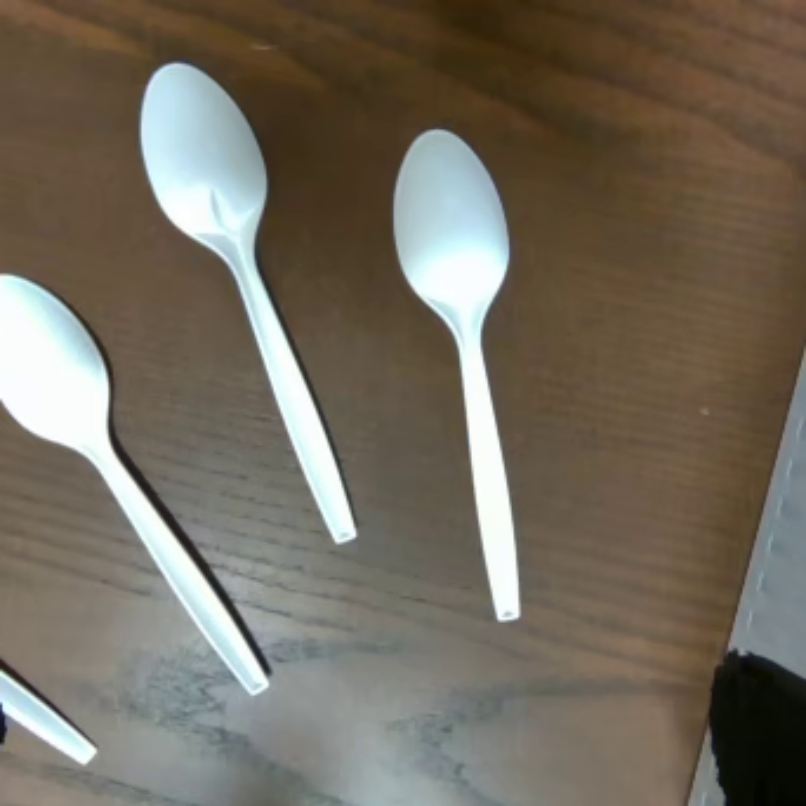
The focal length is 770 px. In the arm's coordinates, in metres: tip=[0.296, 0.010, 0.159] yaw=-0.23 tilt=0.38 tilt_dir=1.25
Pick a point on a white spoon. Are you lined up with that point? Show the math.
White spoon: pixel (446, 203)
Spot straight below the gripper: (324, 482)
Offset right in the image ≈ 0.039 m
Offset up in the image ≈ 0.094 m
Image right, in the arm's axes = (cos(yaw), sin(yaw)) = (cos(-0.23), sin(-0.23)) = (0.974, -0.228)
Image up, in the arm's axes = (-sin(yaw), cos(yaw)) = (0.228, 0.974)
Move = offset right × image right + offset up × image up = 0.039 × (0.974, -0.228) + 0.094 × (0.228, 0.974) = (0.059, 0.083) m
New position = tip + move = (0.296, 0.010) + (0.059, 0.083) = (0.355, 0.093) m
Length of the move = √(0.059² + 0.083²) = 0.102 m
Lined up (within 0.02 m)? 0.102 ≥ 0.02, so no
